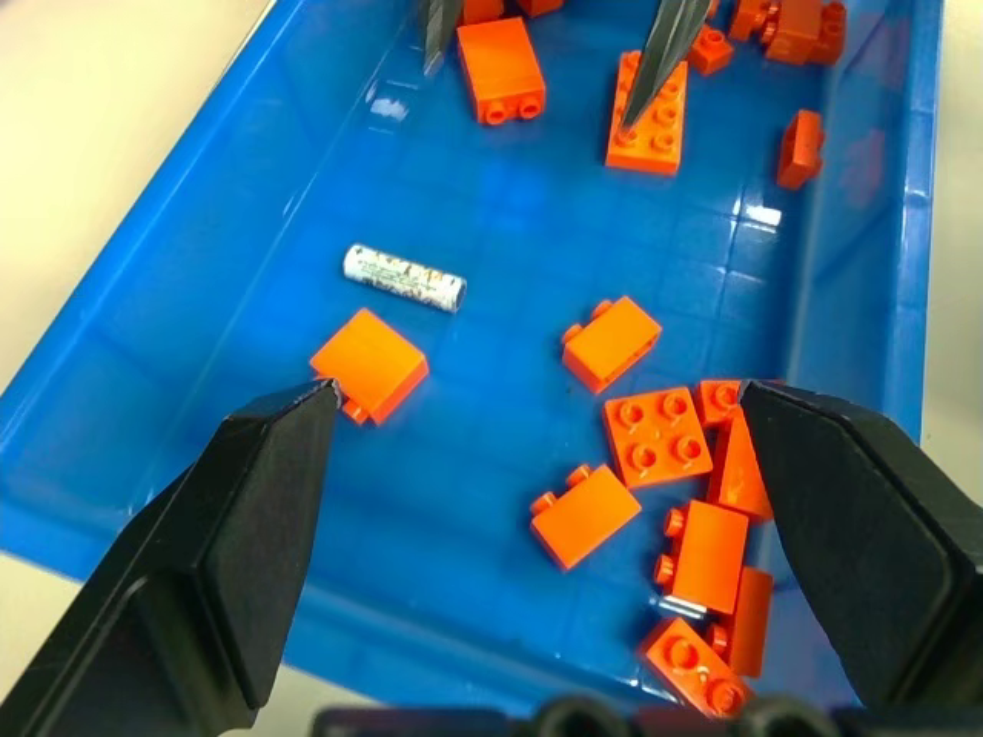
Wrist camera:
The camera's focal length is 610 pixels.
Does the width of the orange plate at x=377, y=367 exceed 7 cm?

No.

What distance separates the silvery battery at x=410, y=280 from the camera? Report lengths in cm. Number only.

21.1

